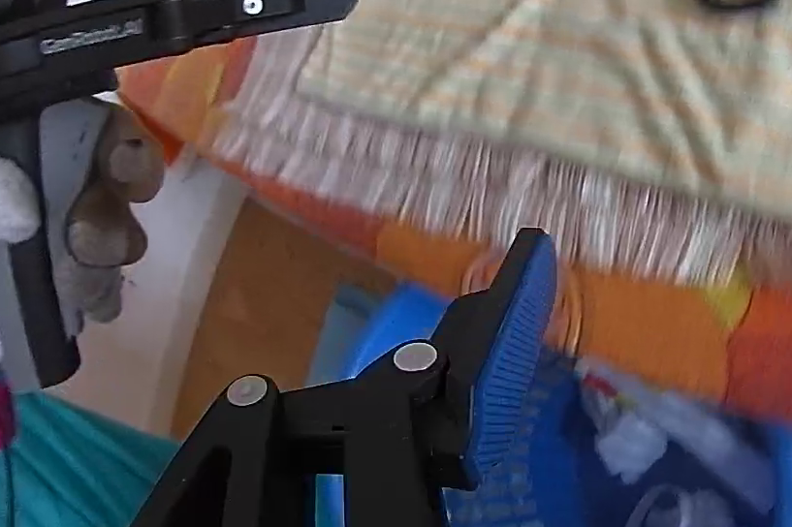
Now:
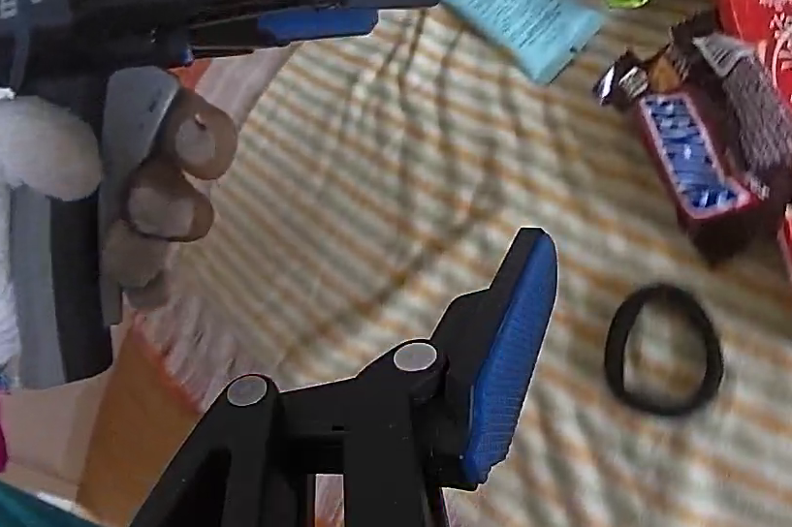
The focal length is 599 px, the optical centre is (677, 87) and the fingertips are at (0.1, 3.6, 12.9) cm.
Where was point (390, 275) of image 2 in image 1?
[506, 1]
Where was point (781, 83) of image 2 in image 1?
out of view
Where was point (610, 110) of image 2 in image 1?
out of view
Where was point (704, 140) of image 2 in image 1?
out of view
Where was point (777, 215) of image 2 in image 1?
out of view
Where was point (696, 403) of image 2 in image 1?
out of view
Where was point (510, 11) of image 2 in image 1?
out of view
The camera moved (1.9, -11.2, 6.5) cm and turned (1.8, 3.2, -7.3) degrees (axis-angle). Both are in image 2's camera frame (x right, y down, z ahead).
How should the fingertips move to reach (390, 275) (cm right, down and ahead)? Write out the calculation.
In image 1: (506, 1)
Lens distortion: too large to triangulate
Depth by eye ≈ 19.4 cm
Right of the camera ≈ -10.6 cm
Down from the camera ≈ 6.9 cm
Offset = (right, down, depth) − fingertips = (-10.6, 6.9, 19.4) − (0.1, 3.6, 12.9) = (-10.7, 3.3, 6.5) cm
Between the fingers? no
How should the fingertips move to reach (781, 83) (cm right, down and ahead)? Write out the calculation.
In image 1: out of view, so can't triangulate
Depth by eye ≈ 18.5 cm
Right of the camera = (x − centre x) × depth / focal length = (781 − 677) × 18.5 / 599 = 3.2 cm
Down from the camera = (y − centre y) × depth / focal length = (83 − 87) × 18.5 / 599 = -0.1 cm
Offset = (right, down, depth) − fingertips = (3.2, -0.1, 18.5) − (0.1, 3.6, 12.9) = (3.1, -3.7, 5.6) cm
Between the fingers? no
